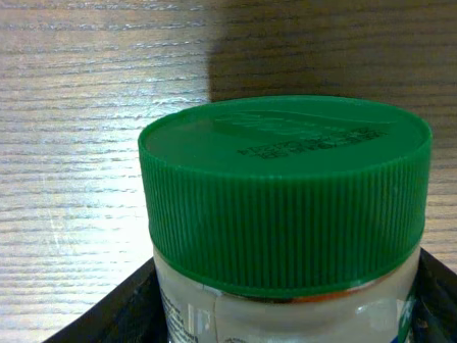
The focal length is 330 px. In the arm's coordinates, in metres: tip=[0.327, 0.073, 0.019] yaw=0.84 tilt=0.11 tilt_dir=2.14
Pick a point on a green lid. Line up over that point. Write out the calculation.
Green lid: pixel (287, 176)
Going straight down, the gripper lands at: (276, 222)
Error right in the picture ≈ 0.000 m
Error up in the picture ≈ 0.042 m
Picture right, in the arm's axes = (cos(yaw), sin(yaw)) = (cos(0.84), sin(0.84)) = (0.667, 0.745)
Picture up, in the arm's axes = (-sin(yaw), cos(yaw)) = (-0.745, 0.667)
Move = error right × picture right + error up × picture up = 0.000 × (0.667, 0.745) + 0.042 × (-0.745, 0.667) = (-0.031, 0.028) m
New position = tip + move = (0.327, 0.073) + (-0.031, 0.028) = (0.296, 0.101) m
Distance to move = √((-0.031)² + 0.028²) = 0.042 m
Lined up before moving (within 0.02 m)? 0.042 ≥ 0.02, so no
